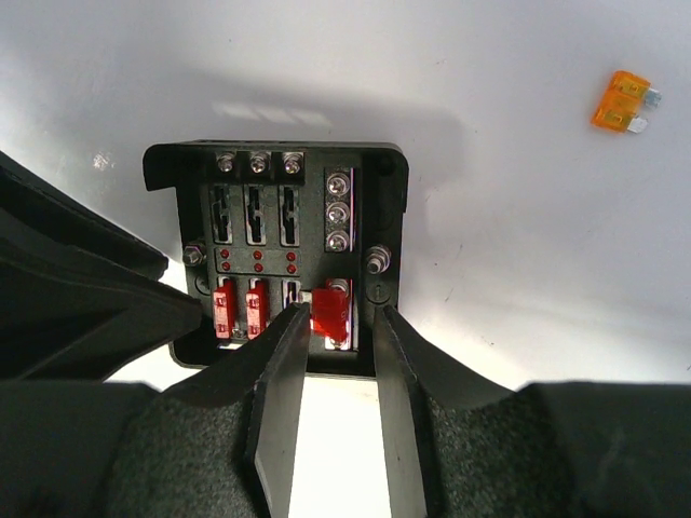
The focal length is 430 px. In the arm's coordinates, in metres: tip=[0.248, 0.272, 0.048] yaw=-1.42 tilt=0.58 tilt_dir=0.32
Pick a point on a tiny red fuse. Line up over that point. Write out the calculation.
Tiny red fuse: at (329, 302)
Spot straight below the gripper: (335, 305)
Error right in the image ≈ -0.003 m
Error up in the image ≈ 0.000 m
Image right, in the arm's axes = (cos(yaw), sin(yaw)) = (cos(-1.42), sin(-1.42)) = (0.150, -0.989)
Image up, in the arm's axes = (-sin(yaw), cos(yaw)) = (0.989, 0.150)
Move = error right × image right + error up × image up = -0.003 × (0.150, -0.989) + 0.000 × (0.989, 0.150) = (0.000, 0.003) m
Target = tip + move = (0.248, 0.272) + (0.000, 0.003) = (0.248, 0.275) m
Distance to move = √(0.000² + 0.003²) = 0.003 m
Lined up already (within 0.02 m)? 0.003 < 0.02, so yes
